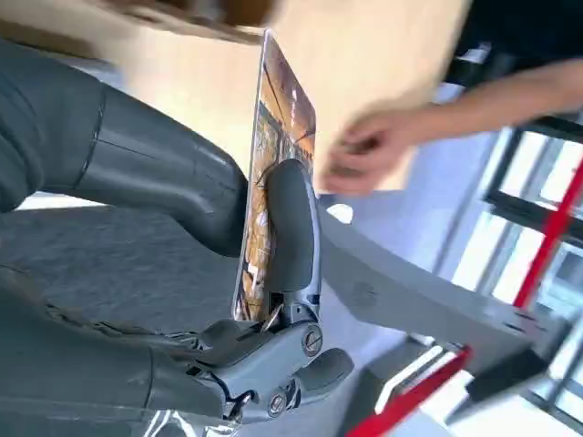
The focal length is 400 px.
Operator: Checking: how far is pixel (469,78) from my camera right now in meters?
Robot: 0.806
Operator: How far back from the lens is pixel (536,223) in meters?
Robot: 3.095
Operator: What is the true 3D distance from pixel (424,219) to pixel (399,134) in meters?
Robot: 2.351
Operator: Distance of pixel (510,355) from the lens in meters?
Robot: 1.015
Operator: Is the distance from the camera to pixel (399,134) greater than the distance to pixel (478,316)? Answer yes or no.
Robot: no
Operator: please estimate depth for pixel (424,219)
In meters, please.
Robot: 2.714
